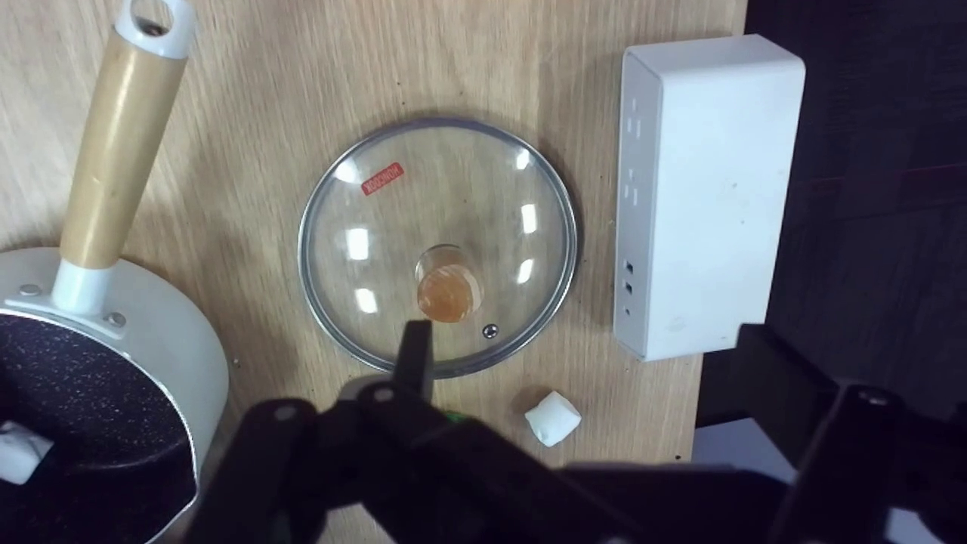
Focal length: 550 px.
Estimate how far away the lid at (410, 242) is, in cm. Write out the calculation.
Actual size ~ 17.0 cm
Opposite edges: (301, 226), (574, 266)
Size in the image = sqrt((574 - 301)**2 + (266 - 226)**2) = 276 px
Depth = focal length * actual size / size in the image = 550 * 17.0 / 276 = 33.9 cm
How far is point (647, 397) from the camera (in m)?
0.414
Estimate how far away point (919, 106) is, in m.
1.230
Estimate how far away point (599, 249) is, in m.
0.365
